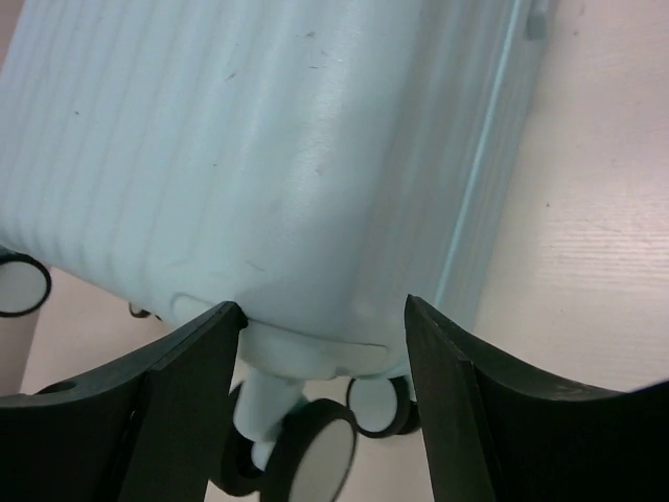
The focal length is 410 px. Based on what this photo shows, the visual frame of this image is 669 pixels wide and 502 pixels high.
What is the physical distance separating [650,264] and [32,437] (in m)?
0.348

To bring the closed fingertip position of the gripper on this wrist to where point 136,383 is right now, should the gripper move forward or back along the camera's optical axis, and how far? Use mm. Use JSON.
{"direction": "back", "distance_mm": 75}

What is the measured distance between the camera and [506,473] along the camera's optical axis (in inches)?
2.45

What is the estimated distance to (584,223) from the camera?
0.309 metres

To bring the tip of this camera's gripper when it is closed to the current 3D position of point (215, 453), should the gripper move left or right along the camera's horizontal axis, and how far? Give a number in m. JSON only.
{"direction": "left", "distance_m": 0.029}

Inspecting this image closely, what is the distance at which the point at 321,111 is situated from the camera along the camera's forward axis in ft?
0.467

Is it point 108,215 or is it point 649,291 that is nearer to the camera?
point 108,215

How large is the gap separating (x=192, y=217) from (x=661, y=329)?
303 millimetres

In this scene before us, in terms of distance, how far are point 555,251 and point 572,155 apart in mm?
81

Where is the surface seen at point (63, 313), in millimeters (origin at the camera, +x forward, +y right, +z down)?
(662, -444, 99)

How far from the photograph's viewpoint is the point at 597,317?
0.950ft

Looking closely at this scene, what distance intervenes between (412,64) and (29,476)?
0.505ft

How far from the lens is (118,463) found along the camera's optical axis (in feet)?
0.216

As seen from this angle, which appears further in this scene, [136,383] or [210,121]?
[210,121]

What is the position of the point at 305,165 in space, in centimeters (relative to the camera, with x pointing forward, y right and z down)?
(14.1, -1.0, -3.0)

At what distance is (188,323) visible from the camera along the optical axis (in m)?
0.115

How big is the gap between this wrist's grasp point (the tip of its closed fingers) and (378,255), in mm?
28

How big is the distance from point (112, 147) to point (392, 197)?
0.140 m

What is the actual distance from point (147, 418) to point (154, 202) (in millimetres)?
117

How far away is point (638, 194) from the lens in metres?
0.297

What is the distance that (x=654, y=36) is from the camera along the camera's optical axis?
323 mm

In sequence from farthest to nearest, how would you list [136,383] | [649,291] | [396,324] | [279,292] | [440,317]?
[649,291] > [396,324] > [279,292] > [440,317] > [136,383]

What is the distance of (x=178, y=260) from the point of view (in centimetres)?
15.8

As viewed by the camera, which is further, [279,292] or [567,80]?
[567,80]

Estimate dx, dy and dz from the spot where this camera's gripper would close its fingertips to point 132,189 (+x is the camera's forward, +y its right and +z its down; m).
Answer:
(0.032, -0.085, -0.047)

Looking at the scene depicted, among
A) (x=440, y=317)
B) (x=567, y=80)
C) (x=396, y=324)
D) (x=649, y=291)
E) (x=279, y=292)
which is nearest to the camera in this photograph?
(x=440, y=317)

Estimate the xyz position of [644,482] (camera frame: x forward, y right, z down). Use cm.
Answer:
(3.8, 2.9, 2.2)
